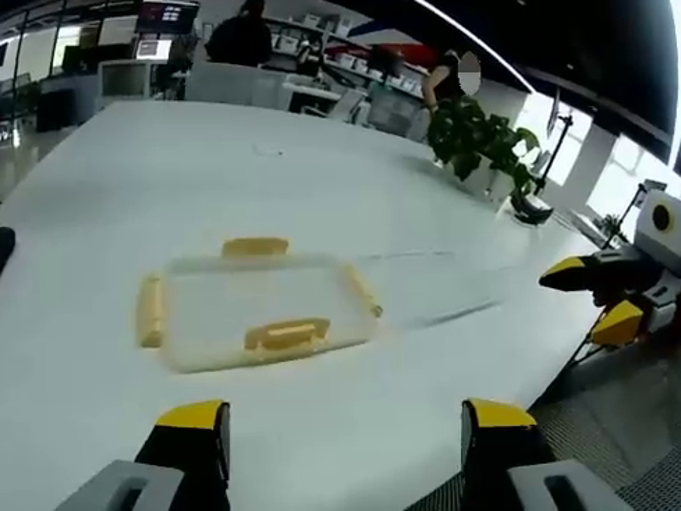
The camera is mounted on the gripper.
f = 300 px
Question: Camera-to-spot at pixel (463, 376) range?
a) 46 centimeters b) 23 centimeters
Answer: b

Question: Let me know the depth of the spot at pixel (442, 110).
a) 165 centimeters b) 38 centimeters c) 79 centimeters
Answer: c

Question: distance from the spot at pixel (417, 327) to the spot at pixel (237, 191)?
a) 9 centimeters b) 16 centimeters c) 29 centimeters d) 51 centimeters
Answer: c

